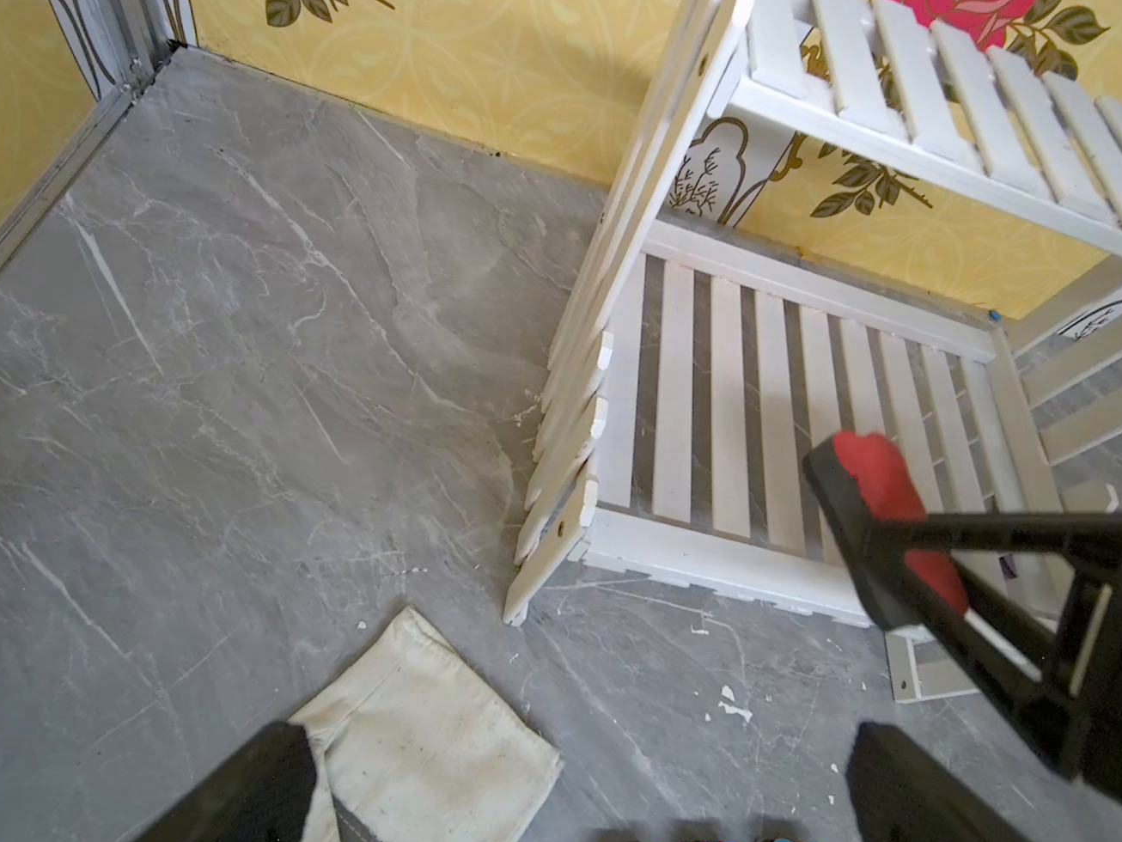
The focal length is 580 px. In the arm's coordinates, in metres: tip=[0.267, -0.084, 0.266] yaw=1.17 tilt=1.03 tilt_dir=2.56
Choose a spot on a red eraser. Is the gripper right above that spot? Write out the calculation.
Red eraser: pixel (868, 454)
Spot straight below the gripper: (439, 783)
Gap right in the picture ≈ 0.139 m
Gap up in the picture ≈ 0.102 m
Picture right, in the arm's axes = (cos(yaw), sin(yaw)) = (cos(1.17), sin(1.17)) = (0.390, 0.921)
Picture up, in the arm's axes = (-sin(yaw), cos(yaw)) = (-0.921, 0.390)
Move = gap right * picture right + gap up * picture up = 0.139 * (0.390, 0.921) + 0.102 * (-0.921, 0.390) = (-0.040, 0.168) m
Target = tip + move = (0.267, -0.084) + (-0.040, 0.168) = (0.227, 0.084) m
Length of the move = sqrt((-0.040)^2 + 0.168^2) = 0.173 m
Lined up (within 0.02 m)? 0.173 >= 0.02, so no
